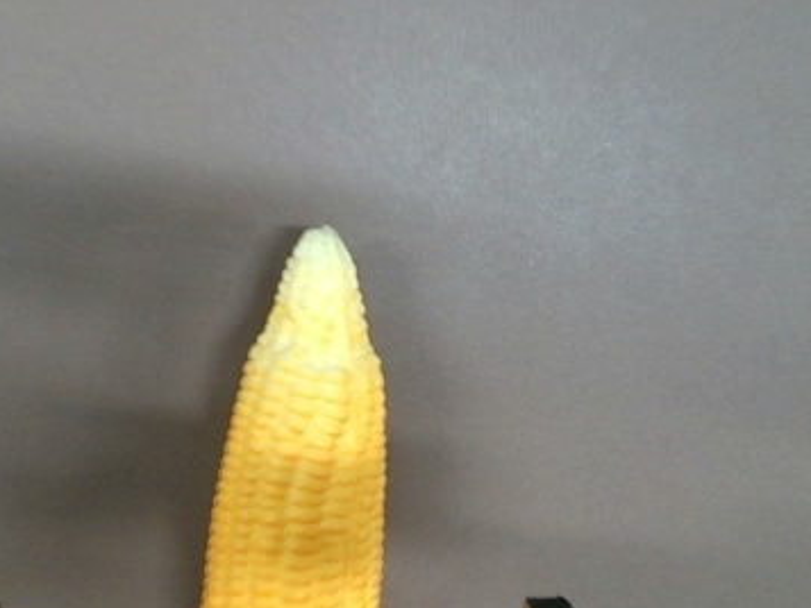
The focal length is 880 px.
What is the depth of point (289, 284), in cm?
21.6
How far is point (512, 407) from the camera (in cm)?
24.6
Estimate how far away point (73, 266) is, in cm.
24.0
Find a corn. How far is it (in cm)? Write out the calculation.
Position in the image: (291, 566)
Edge pixels: (212, 526), (381, 542)
Span in pixels = sqrt((381 - 212)^2 + (542 - 526)^2) = 170 px
Actual span ≈ 4.1 cm
Depth = focal length * actual span / span in pixels = 880 * 4.1 / 170 = 21.2 cm
